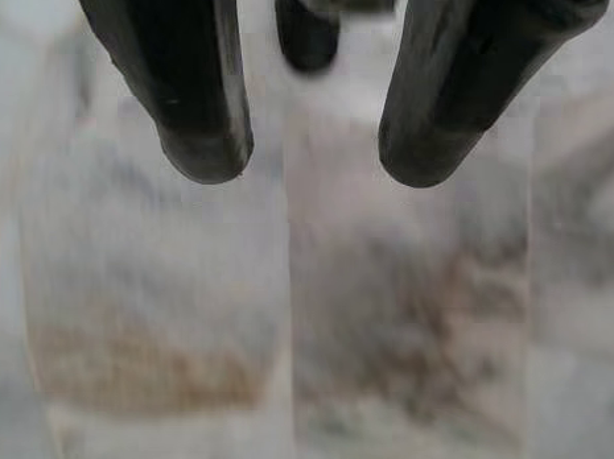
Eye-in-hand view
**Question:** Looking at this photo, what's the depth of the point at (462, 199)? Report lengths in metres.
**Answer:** 0.665 m.

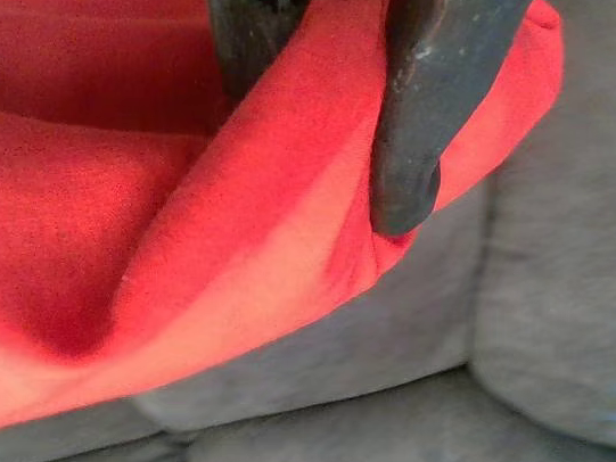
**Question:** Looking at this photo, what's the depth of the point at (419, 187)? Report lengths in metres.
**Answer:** 0.071 m.

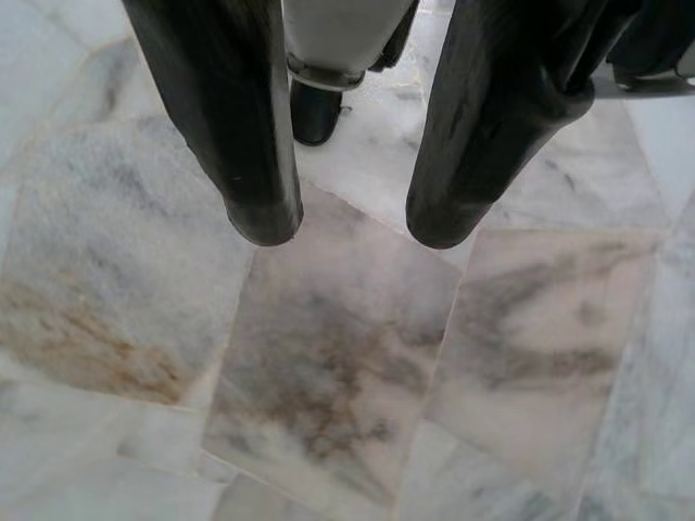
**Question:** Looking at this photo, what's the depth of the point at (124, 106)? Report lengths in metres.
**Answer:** 0.589 m.

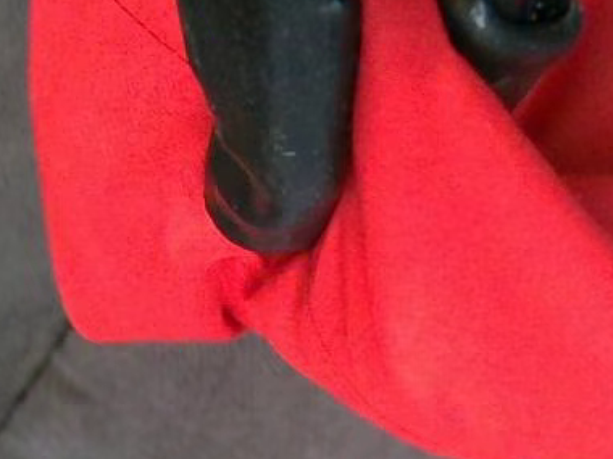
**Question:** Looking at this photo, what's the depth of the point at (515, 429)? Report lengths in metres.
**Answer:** 0.065 m.

